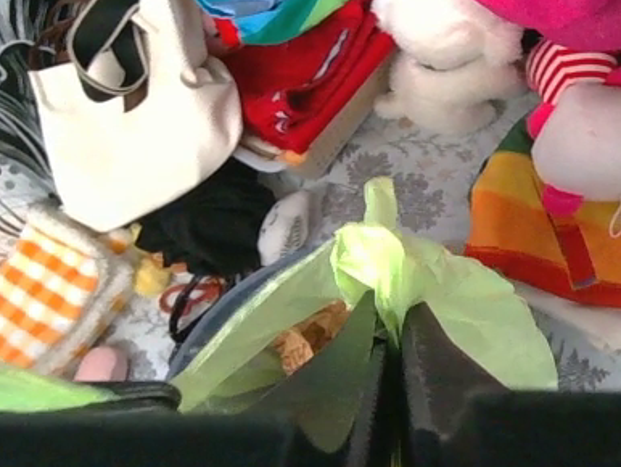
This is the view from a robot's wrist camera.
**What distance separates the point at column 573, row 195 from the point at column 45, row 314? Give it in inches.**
About 23.8 inches.

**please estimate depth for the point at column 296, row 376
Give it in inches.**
Around 3.8 inches.

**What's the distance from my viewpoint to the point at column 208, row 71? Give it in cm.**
Looks like 66.4 centimeters.

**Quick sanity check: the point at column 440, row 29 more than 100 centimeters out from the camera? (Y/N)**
N

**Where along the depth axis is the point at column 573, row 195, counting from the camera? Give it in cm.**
It's about 55.9 centimeters away.

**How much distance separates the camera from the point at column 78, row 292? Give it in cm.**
It's roughly 76.3 centimeters from the lens.

